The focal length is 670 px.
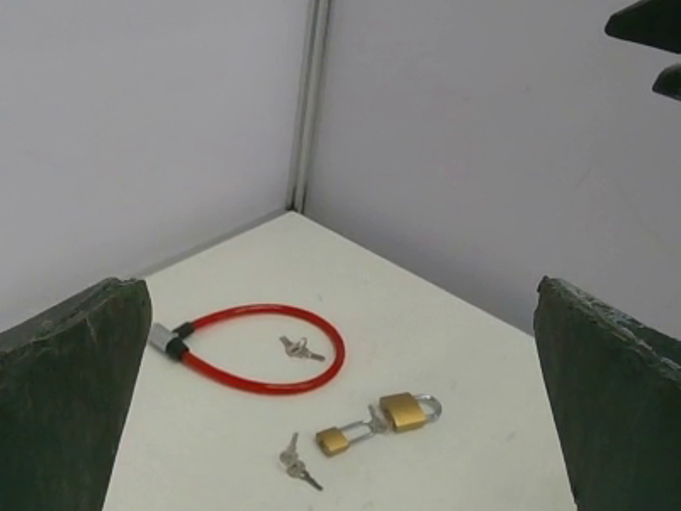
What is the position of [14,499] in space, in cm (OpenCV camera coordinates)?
(-4.5, 3.4, 9.3)

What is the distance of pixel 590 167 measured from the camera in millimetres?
883

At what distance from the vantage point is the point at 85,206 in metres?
0.869

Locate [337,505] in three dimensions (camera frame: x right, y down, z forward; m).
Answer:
(-0.004, 0.254, 0.695)

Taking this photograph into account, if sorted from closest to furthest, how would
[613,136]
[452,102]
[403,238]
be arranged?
[613,136] < [452,102] < [403,238]

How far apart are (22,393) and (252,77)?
0.969m

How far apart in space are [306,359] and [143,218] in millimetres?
319

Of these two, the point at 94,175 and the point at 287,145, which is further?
the point at 287,145

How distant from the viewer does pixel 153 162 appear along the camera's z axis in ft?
3.053

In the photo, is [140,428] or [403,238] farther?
[403,238]

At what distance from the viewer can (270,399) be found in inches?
31.61

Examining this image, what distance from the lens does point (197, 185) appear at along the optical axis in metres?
1.024

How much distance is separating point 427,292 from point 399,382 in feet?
0.695

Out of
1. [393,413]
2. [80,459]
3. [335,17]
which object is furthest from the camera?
[335,17]

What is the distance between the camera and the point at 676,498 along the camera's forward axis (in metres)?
0.087

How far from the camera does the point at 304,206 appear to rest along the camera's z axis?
123.6cm

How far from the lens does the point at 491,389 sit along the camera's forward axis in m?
0.869

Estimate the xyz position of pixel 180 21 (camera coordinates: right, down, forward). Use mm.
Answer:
(-212, -310, 861)

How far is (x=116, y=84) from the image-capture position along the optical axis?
2.706ft

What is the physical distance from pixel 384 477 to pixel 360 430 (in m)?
0.066

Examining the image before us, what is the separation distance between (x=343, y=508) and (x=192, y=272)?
441 millimetres

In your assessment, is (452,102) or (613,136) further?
(452,102)
